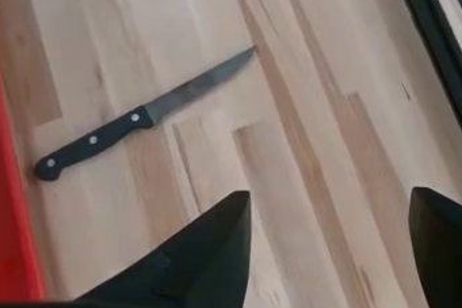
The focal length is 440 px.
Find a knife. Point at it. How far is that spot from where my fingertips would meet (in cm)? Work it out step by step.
Where the fingertips would meet: at (329, 207), depth ≈ 10.9 cm
Knife: at (141, 118), depth ≈ 37.0 cm
Ahead = object depth - fingertip depth = 37.0 - 10.9 = 26.1 cm
Right of the fingertips ≈ -13.3 cm
Down from the fingertips ≈ -3.0 cm
Total distance = sqrt(ahead^2 + right^2 + down^2) = sqrt(26.1^2 + (-13.3)^2 + (-3.0)^2) = 29.4 cm
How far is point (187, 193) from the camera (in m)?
0.368
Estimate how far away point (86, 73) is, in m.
0.388
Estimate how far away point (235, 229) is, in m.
0.083
